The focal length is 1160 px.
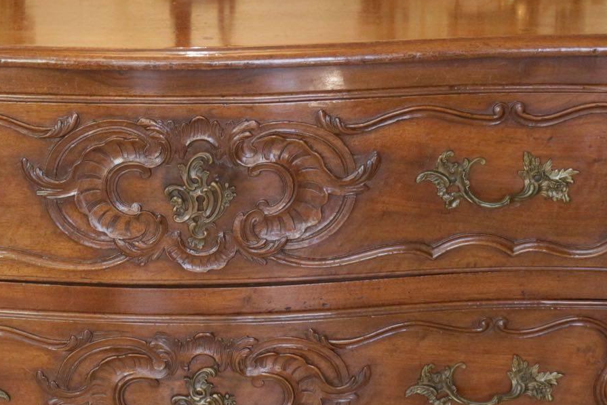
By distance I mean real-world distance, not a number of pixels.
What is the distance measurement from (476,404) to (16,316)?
633 millimetres

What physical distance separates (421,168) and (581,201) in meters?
0.22

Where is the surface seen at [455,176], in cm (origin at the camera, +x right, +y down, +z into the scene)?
(19, -3, 147)

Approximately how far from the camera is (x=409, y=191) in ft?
4.84

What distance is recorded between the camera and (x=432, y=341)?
5.13ft

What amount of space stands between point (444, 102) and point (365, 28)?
0.13 meters

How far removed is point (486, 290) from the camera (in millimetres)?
1553

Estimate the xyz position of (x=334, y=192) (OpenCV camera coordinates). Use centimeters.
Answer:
(4, -1, 145)

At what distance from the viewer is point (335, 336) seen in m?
1.53

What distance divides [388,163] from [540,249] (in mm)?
238

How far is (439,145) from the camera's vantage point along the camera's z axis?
146cm

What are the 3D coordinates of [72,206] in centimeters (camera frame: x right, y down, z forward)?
(-29, 0, 144)

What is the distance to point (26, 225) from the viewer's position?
1.45m

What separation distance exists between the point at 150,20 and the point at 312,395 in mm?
537

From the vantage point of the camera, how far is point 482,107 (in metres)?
1.45

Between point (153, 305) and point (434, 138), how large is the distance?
0.41 metres

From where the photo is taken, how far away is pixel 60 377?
152 centimetres

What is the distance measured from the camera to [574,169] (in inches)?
59.0
